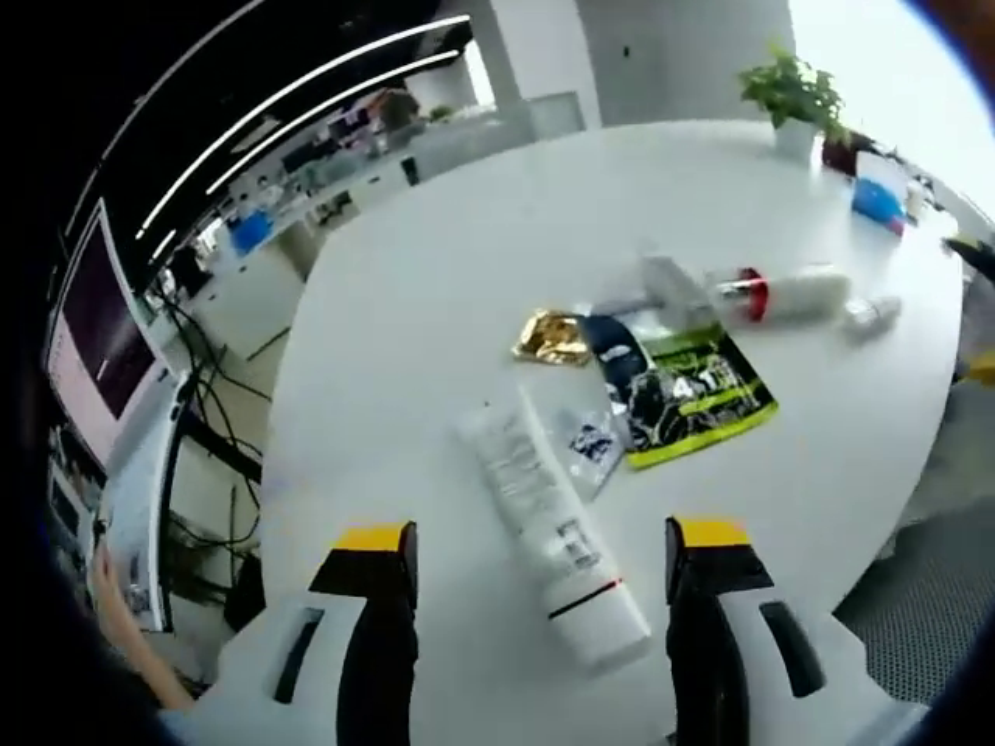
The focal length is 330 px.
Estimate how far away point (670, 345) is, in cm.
23.9
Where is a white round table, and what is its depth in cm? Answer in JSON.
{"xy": [422, 247], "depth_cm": 47.1}
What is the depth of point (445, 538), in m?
0.190
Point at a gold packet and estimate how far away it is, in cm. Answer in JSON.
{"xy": [549, 333], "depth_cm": 27.9}
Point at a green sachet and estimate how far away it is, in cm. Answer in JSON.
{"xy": [703, 397], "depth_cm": 20.6}
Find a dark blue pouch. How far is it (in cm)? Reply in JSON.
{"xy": [614, 355], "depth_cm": 24.5}
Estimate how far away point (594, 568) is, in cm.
13.7
